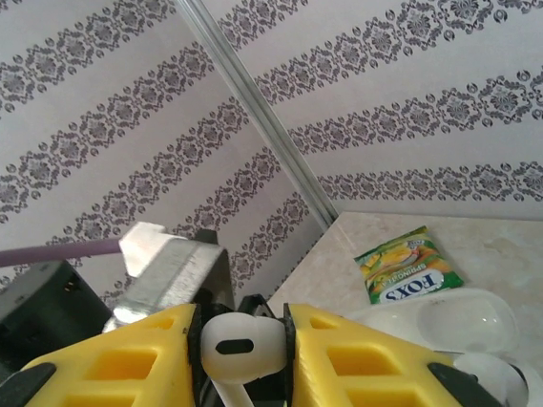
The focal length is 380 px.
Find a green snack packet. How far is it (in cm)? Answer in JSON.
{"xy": [406, 267], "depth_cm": 59.3}
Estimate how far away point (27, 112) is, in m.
0.62
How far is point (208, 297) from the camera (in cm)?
12.9
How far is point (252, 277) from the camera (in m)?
0.83
